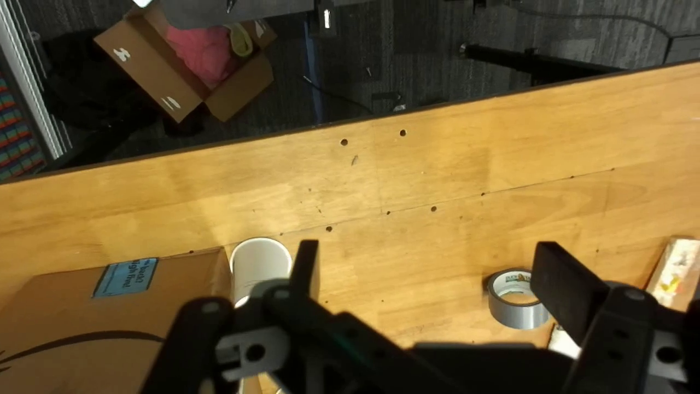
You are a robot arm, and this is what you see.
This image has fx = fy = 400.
### From where this photo was taken, how far away is the tape at [518, 315]? Report lengths in millimetres.
627 millimeters

### Can you tell me whether the spot at [104, 297] or the spot at [218, 47] is closer to the camera?
the spot at [104, 297]

### Tell me how far into the scene the spot at [155, 190] sits, measured from the camera. Report lengths in millimetres.
538 millimeters

### In this image, is the spot at [106, 115] over 1000 millimeters away from the camera? True or false?
true

### Could you work out the distance between the spot at [104, 297] and the tape at [518, 315]? Report lengths in millimetres.
591 millimeters

